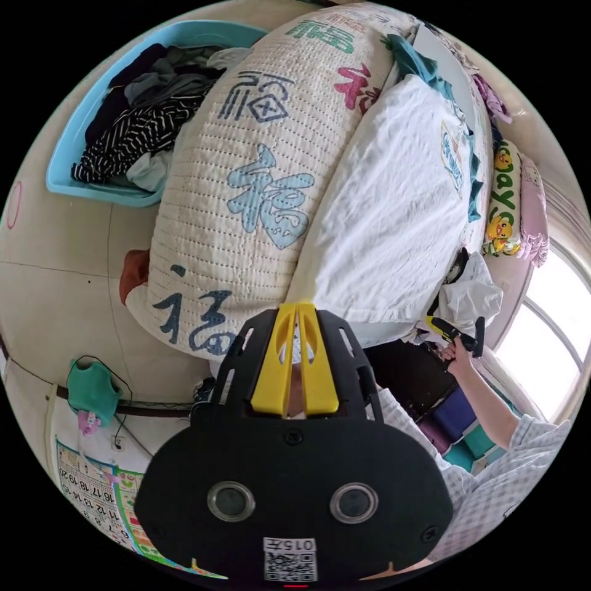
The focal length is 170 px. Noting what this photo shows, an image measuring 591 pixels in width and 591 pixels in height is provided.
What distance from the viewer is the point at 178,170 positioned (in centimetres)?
11.0

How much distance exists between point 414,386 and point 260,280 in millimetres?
1423

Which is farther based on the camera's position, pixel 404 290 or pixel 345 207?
pixel 404 290

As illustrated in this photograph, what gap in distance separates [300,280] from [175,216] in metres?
0.142

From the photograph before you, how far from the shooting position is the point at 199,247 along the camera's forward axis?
13.3 centimetres

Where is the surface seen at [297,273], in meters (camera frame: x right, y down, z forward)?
(-0.002, -0.030, 0.185)

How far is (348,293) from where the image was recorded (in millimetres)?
232

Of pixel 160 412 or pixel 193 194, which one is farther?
pixel 160 412

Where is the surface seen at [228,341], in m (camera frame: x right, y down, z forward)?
(-0.080, 0.046, 0.182)

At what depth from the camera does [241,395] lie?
0.206 feet

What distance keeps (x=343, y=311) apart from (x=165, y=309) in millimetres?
230

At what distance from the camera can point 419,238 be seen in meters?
0.260

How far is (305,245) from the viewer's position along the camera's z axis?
17.6 cm

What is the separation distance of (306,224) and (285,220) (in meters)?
0.024

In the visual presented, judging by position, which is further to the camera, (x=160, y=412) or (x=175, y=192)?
(x=160, y=412)

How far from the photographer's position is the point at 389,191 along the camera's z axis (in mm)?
177

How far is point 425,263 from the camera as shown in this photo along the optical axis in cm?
31.5

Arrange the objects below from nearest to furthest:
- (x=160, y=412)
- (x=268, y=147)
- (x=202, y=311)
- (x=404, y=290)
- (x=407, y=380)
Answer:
(x=268, y=147) < (x=202, y=311) < (x=404, y=290) < (x=160, y=412) < (x=407, y=380)

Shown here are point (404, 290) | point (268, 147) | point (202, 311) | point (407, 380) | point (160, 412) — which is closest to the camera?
point (268, 147)

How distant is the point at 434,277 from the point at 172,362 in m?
1.132

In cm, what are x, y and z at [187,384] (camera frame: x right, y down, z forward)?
(-64.6, 48.1, 80.9)

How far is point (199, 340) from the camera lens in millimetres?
173

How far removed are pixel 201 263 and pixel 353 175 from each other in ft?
0.583
